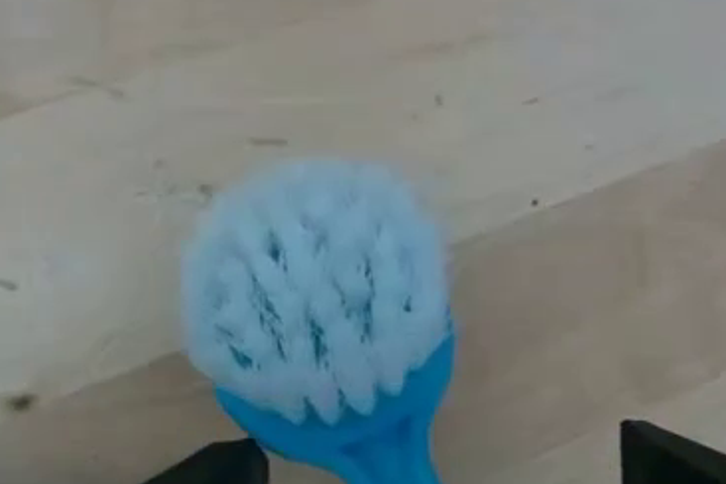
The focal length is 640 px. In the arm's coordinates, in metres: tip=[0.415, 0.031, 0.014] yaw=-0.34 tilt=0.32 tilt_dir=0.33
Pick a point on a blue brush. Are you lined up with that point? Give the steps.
Blue brush: at (367, 417)
Spot straight below the gripper: (435, 445)
Error right in the image ≈ -0.015 m
Error up in the image ≈ 0.009 m
Image right, in the arm's axes = (cos(yaw), sin(yaw)) = (cos(-0.34), sin(-0.34)) = (0.943, -0.333)
Image up, in the arm's axes = (-sin(yaw), cos(yaw)) = (0.333, 0.943)
Move = error right × image right + error up × image up = -0.015 × (0.943, -0.333) + 0.009 × (0.333, 0.943) = (-0.011, 0.013) m
Target = tip + move = (0.415, 0.031) + (-0.011, 0.013) = (0.404, 0.044) m
Distance to move = √((-0.011)² + 0.013²) = 0.017 m
Lined up (within 0.02 m)? 0.017 < 0.02, so yes
